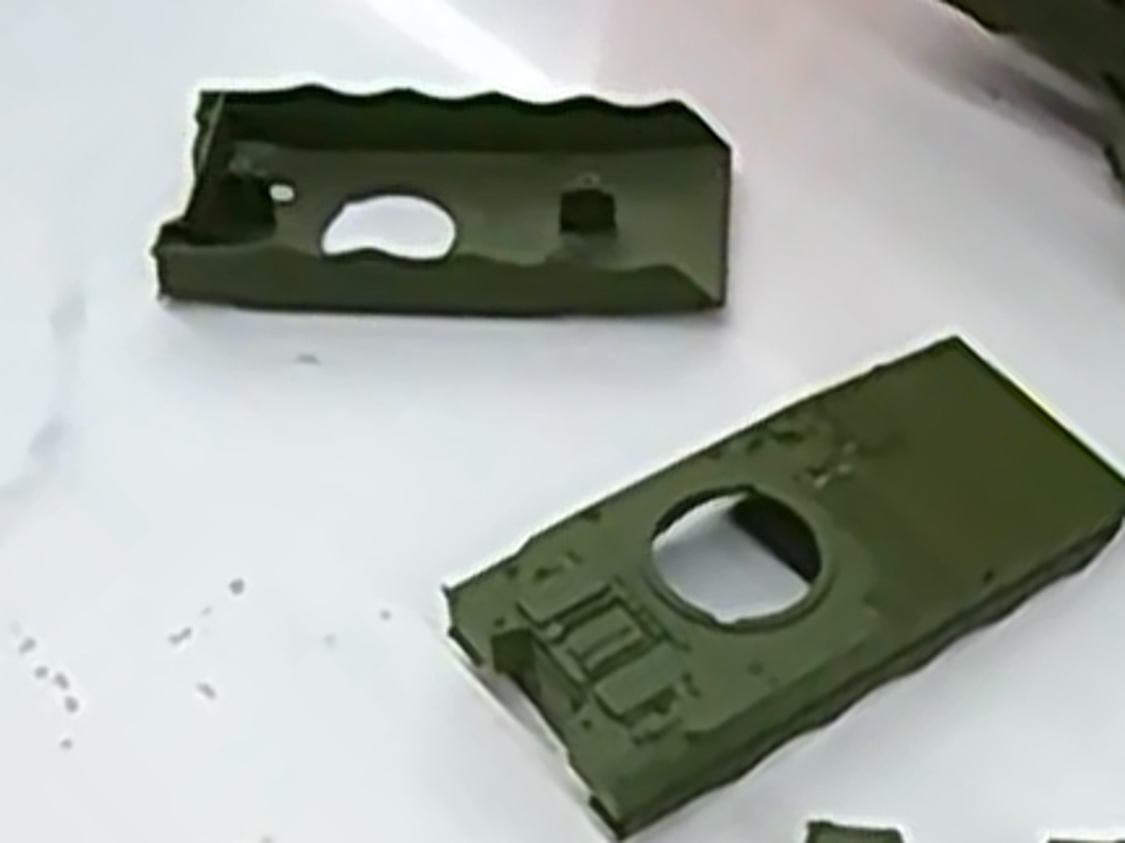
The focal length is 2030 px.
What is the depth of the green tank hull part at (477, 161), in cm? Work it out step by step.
Opposite edges: (160, 229), (729, 251)
Actual size ≈ 10.8 cm
Apparent size = √((729 - 160)² + (251 - 229)²) = 569 px
Depth = focal length · actual size / apparent size = 2030 · 10.8 / 569 = 38.5 cm
